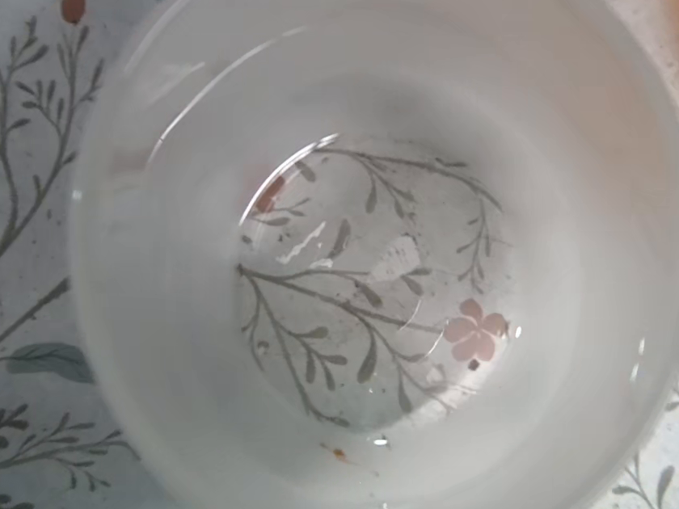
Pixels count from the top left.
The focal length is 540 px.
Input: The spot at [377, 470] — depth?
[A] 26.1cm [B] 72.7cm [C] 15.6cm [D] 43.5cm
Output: C
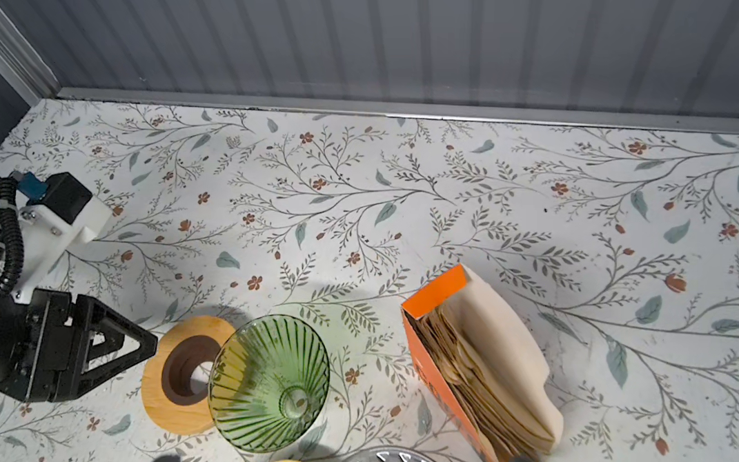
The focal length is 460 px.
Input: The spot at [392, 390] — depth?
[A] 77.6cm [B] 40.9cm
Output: B
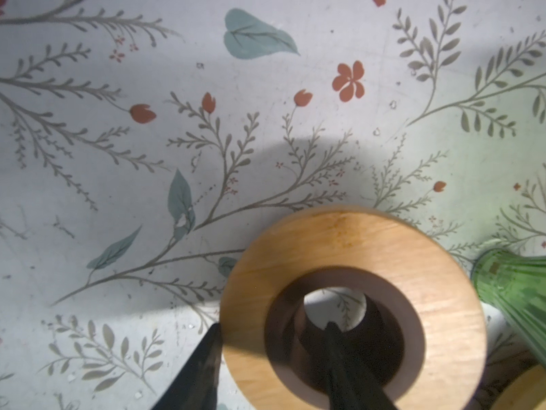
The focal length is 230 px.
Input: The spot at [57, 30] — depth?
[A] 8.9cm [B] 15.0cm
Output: A
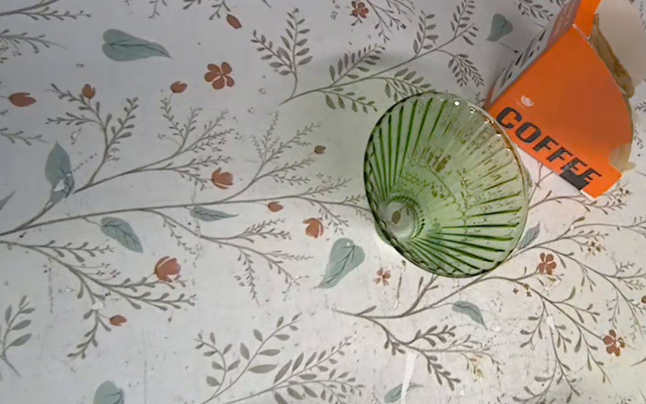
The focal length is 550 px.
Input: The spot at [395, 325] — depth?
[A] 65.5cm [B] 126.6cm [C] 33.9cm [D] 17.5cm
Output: C
